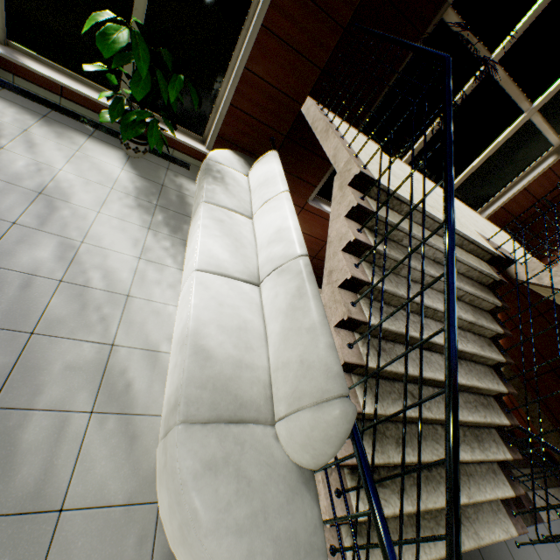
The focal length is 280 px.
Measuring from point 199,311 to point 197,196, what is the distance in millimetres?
1868

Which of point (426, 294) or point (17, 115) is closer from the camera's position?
point (426, 294)

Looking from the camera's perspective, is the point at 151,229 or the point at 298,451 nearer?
the point at 298,451

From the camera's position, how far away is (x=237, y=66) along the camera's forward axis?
3814 mm

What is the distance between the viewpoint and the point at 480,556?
263 centimetres

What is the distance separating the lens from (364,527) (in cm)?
208

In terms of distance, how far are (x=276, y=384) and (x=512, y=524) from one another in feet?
10.3

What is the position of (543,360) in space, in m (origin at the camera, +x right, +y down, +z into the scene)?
(5.32, 1.63, 5.65)

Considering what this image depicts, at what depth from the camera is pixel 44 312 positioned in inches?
81.5

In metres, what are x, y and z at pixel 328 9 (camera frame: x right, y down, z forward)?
(0.61, -3.41, 3.52)

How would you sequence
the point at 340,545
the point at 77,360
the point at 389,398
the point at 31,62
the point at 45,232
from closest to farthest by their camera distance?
the point at 340,545 → the point at 77,360 → the point at 389,398 → the point at 45,232 → the point at 31,62

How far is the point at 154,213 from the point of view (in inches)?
134

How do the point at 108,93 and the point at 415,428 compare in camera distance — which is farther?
the point at 108,93

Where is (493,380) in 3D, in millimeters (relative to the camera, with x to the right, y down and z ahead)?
(2420, 1138, 3180)

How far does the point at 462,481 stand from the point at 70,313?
3755 millimetres

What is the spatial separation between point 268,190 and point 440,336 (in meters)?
2.42

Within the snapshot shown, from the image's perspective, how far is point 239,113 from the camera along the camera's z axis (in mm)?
4234

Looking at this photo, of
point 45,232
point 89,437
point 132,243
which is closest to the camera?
point 89,437

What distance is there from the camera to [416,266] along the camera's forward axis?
274cm

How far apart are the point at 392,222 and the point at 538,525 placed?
13.2ft

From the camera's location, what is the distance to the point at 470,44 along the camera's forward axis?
3859 millimetres

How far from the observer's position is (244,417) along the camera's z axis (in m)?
1.70

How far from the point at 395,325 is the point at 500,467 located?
2237 mm
